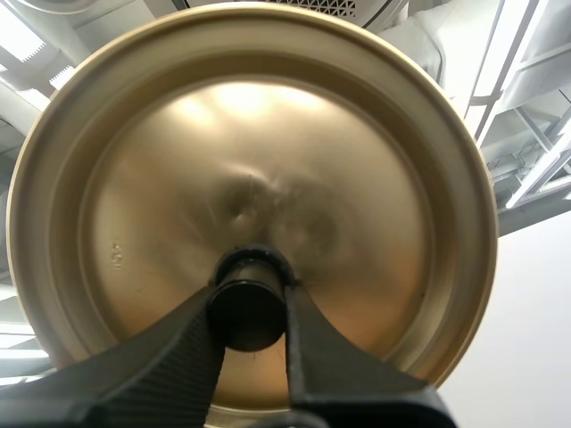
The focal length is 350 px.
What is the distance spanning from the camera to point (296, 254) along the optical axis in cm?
15.8

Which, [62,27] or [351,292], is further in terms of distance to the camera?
[62,27]

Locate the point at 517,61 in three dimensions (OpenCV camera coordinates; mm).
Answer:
(1026, -695, 1564)

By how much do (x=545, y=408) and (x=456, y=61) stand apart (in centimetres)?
169.9

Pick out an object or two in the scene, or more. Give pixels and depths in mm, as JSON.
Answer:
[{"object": "lid", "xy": [268, 169], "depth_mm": 152}]

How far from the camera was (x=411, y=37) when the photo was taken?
1.699 m

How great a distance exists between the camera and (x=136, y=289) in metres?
0.163

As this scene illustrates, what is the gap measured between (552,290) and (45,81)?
164.7 centimetres

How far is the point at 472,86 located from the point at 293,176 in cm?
194.2

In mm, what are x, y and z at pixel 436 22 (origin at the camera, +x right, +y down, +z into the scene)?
(712, -938, 1689)

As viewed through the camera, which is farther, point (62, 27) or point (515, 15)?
point (62, 27)

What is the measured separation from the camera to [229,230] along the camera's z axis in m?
0.156

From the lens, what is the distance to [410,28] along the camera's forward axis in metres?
1.709

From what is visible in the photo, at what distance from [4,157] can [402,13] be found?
2.806 metres

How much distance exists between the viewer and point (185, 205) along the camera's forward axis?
0.156m

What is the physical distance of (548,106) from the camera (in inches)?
103.50

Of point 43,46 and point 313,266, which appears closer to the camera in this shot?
point 313,266

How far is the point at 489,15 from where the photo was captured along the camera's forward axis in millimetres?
1654
